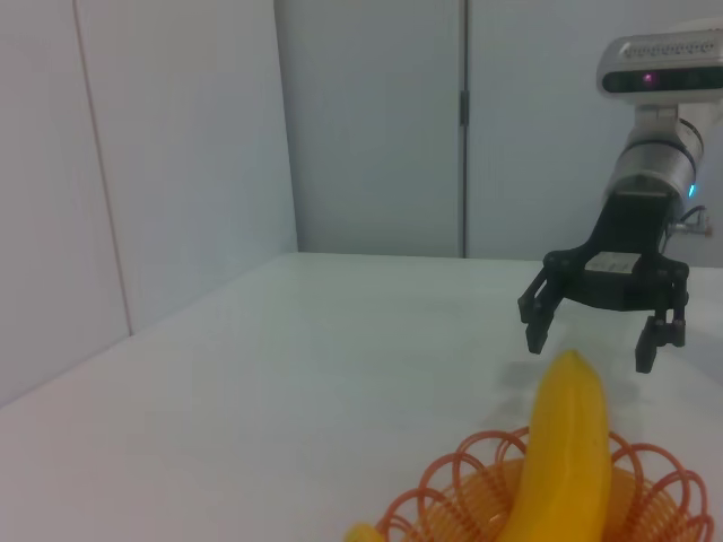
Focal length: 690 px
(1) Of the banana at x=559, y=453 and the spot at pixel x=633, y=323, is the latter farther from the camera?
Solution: yep
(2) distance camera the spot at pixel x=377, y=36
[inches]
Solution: approx. 35.6 inches
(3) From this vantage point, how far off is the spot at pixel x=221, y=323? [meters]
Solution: approx. 0.714 meters
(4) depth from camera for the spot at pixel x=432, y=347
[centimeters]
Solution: approx. 61.8 centimeters
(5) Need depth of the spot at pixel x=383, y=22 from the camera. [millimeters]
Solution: approx. 896 millimeters
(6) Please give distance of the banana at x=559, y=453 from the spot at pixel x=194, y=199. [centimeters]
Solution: approx. 54.5 centimeters
